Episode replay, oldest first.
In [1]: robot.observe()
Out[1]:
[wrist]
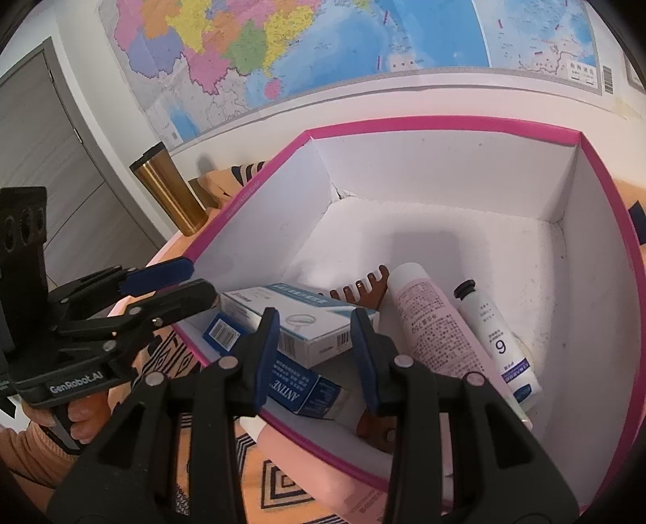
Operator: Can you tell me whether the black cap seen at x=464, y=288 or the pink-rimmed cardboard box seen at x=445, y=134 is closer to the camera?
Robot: The black cap is nearer.
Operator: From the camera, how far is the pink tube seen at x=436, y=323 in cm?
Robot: That's 13.1 cm.
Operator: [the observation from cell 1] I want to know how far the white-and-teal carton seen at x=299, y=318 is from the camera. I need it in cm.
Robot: Roughly 15.0 cm.
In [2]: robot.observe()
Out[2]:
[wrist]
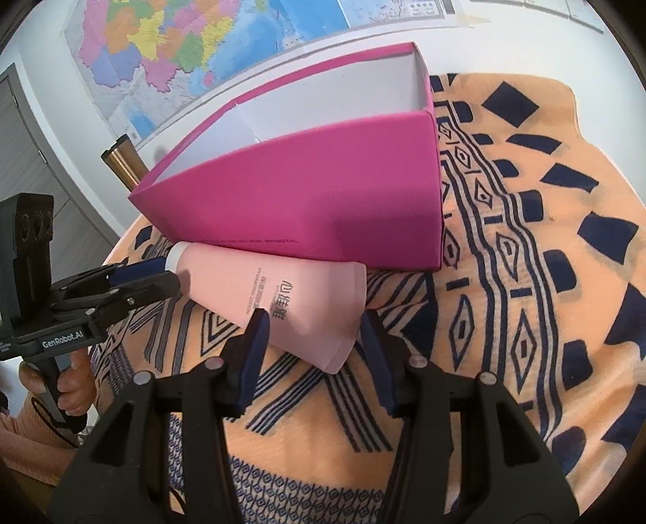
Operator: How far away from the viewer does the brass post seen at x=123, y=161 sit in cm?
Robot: 40.7 cm or so.
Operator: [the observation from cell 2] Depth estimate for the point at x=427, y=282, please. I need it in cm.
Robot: It's about 14.0 cm away.
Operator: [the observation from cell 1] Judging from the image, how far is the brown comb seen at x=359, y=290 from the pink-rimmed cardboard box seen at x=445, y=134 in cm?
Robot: 16.0 cm or so.
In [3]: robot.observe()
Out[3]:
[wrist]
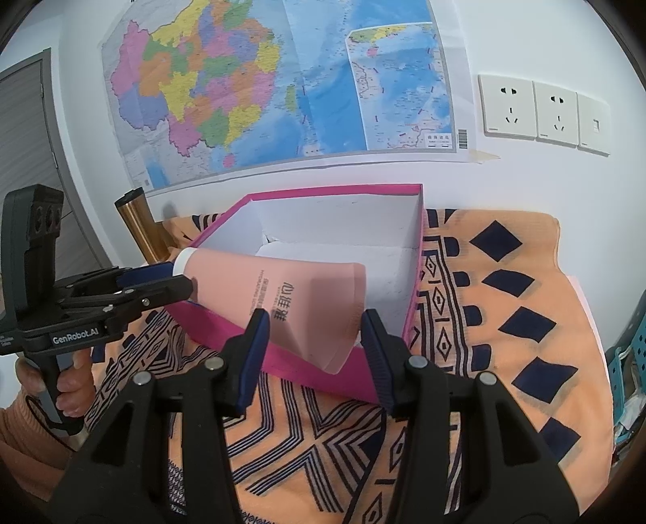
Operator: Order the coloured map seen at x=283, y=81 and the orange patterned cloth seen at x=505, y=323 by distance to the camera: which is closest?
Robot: That would be the orange patterned cloth.
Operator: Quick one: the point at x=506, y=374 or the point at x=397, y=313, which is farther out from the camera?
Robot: The point at x=397, y=313 is more distant.
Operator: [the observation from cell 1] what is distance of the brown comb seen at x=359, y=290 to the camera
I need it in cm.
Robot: It's roughly 20.9 cm from the lens.
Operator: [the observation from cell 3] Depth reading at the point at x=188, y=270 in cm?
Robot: It's about 18.4 cm away.
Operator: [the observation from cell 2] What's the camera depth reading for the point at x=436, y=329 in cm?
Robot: Maybe 12.1 cm.
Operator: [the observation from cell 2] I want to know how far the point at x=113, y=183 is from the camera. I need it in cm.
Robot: Its depth is about 83.3 cm.
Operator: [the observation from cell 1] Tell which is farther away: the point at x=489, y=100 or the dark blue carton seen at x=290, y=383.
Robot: The point at x=489, y=100 is the farther one.
